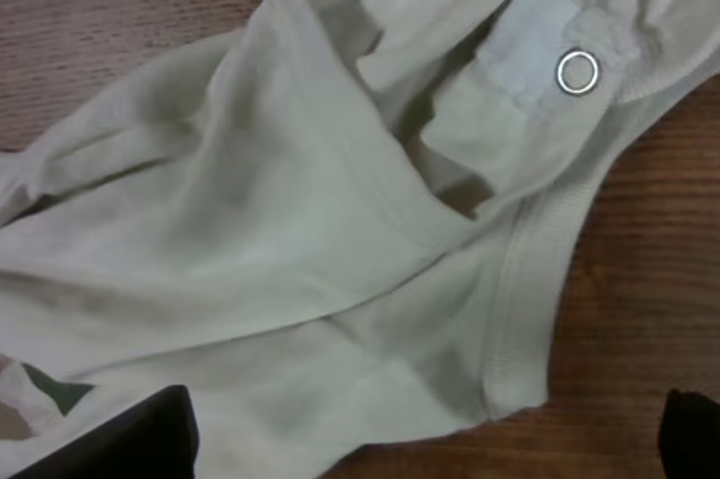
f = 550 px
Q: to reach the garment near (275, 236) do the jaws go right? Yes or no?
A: No.
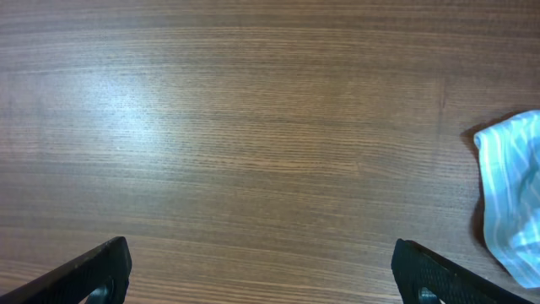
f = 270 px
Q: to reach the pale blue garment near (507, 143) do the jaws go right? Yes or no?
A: Yes.
